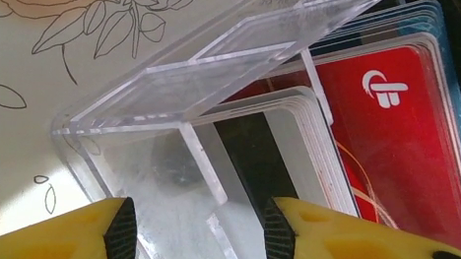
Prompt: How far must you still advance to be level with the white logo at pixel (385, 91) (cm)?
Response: around 0.9 centimetres

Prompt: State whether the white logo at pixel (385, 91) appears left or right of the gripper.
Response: right

